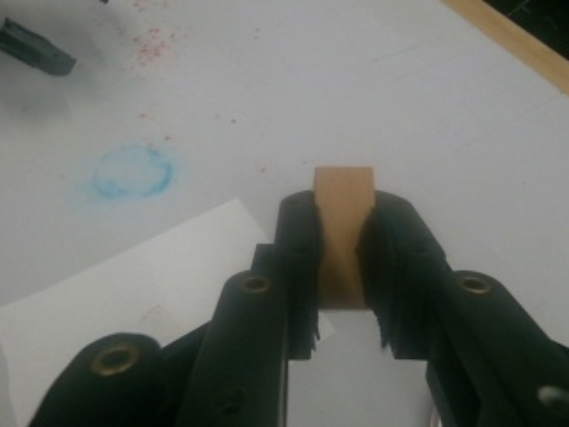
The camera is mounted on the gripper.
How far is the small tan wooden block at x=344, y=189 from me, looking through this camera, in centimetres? 11.1 centimetres
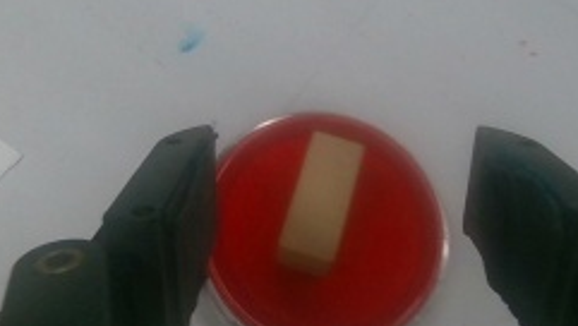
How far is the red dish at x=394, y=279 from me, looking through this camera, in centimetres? 15.6 centimetres
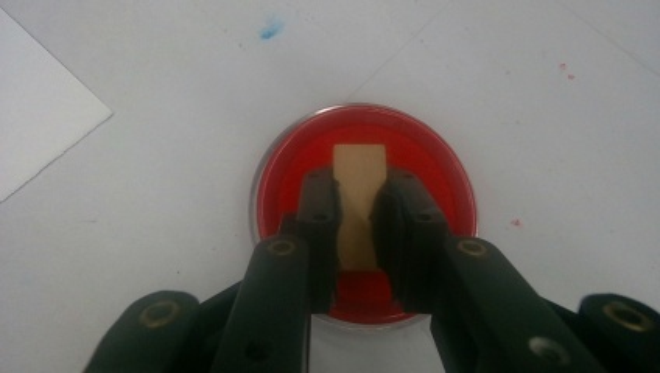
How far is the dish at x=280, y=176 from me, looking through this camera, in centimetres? 11.4 centimetres
